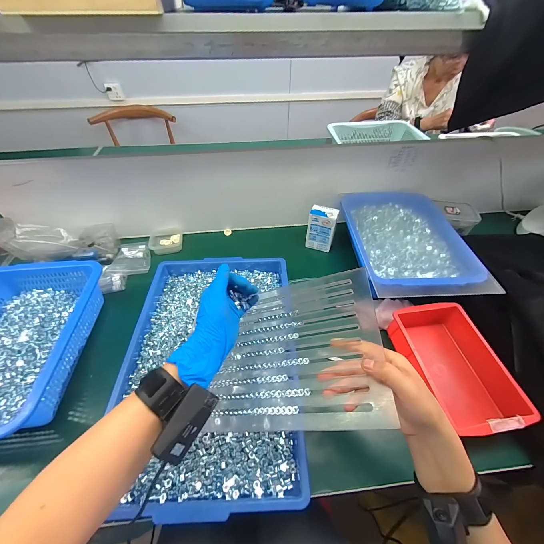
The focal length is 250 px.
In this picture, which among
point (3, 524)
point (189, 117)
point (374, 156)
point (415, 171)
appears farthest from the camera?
point (189, 117)

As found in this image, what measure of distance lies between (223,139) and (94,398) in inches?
83.07

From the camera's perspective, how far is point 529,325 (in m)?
0.407

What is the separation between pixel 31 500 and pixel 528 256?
90.3cm

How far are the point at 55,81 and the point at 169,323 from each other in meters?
1.787

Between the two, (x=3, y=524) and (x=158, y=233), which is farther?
(x=158, y=233)

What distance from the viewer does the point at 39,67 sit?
1312 mm

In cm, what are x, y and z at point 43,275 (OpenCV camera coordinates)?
(-49.5, 0.7, 53.7)

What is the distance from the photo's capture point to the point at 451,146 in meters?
0.706

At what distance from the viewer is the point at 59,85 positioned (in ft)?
4.624

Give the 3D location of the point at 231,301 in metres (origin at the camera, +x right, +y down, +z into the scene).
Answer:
(-0.064, 0.047, 0.392)

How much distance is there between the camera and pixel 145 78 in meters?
1.642

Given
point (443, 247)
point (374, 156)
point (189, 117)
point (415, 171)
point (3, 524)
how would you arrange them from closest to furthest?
point (3, 524), point (443, 247), point (374, 156), point (415, 171), point (189, 117)

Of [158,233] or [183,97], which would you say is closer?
[158,233]

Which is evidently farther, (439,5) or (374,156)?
(374,156)

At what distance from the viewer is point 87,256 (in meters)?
0.599

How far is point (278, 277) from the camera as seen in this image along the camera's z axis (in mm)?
577

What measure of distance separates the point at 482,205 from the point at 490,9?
0.523 metres

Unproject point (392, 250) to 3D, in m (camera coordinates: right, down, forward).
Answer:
(0.269, -0.049, 0.554)

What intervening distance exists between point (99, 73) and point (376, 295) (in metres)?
2.059

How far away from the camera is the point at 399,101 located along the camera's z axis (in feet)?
3.912

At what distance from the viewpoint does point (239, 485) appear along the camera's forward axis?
329mm

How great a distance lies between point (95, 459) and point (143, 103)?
6.987 ft
